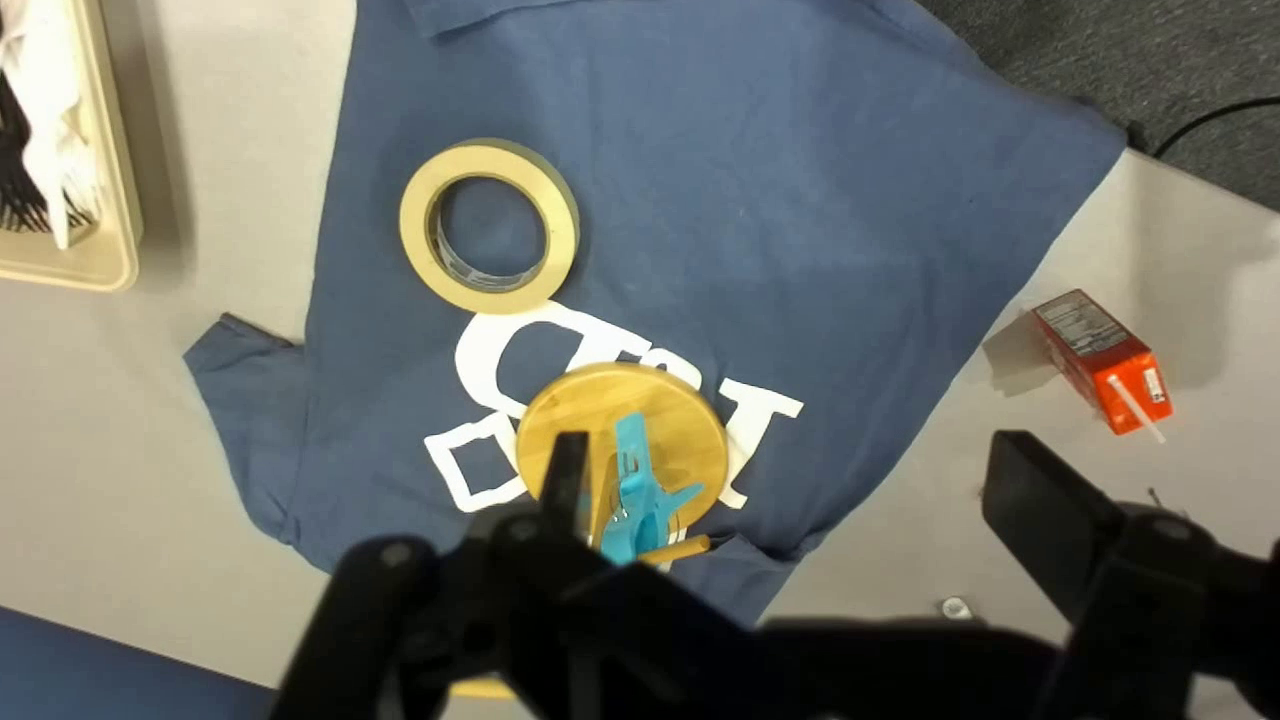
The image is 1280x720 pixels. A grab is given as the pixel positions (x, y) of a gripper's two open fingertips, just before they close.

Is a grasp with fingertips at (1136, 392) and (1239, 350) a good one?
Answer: No

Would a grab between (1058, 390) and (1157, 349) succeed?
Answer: Yes

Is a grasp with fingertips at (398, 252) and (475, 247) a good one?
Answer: Yes

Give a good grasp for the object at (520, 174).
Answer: [[410, 155], [463, 199]]

